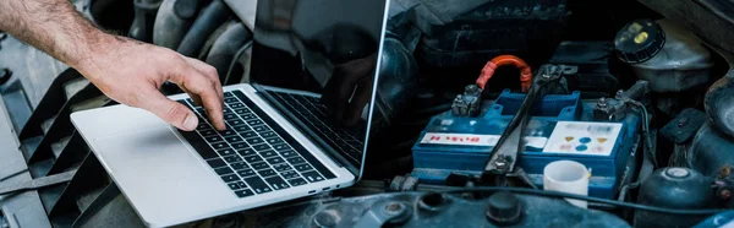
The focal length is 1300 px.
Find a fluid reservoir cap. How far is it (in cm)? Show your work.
Position in the image: (639, 41)
Edges: (617, 52), (663, 31)
Span in the image = √((663 - 617)² + (52 - 31)²) = 51 px
Actual span ≈ 6.1 cm
Distance from the camera = focal length × actual span / span in the image = 1300 × 6.1 / 51 = 155.5 cm
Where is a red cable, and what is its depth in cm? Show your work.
Position in the image: (504, 63)
Edges: (482, 70), (531, 71)
Span in the image = √((531 - 482)² + (71 - 70)²) = 49 px
Actual span ≈ 6.0 cm
Distance from the camera = focal length × actual span / span in the image = 1300 × 6.0 / 49 = 159.2 cm
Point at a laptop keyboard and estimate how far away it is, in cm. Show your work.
Position in the image: (252, 150)
Edges: (177, 101), (333, 178)
Span in the image = √((333 - 177)² + (178 - 101)²) = 174 px
Actual span ≈ 20.6 cm
Distance from the camera = focal length × actual span / span in the image = 1300 × 20.6 / 174 = 153.9 cm
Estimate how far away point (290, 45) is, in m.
1.678
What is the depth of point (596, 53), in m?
1.654
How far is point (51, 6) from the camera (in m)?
1.600
